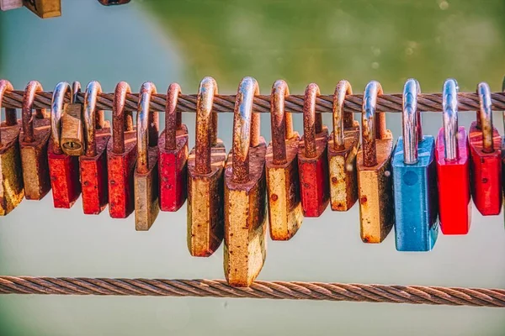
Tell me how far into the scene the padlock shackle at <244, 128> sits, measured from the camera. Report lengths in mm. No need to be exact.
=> Approx. 499 millimetres.
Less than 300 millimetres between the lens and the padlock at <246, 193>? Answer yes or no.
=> No.
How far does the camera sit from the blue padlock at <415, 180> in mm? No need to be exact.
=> Approx. 492 millimetres.
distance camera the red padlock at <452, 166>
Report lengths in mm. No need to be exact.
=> Approx. 485 millimetres.
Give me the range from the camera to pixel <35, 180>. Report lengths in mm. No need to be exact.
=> Approx. 543 millimetres.
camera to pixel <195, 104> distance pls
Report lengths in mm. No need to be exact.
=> Approx. 515 millimetres.
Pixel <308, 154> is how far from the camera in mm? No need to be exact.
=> Approx. 509 millimetres.
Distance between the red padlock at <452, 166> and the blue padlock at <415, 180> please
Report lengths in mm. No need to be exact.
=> Approx. 16 millimetres.
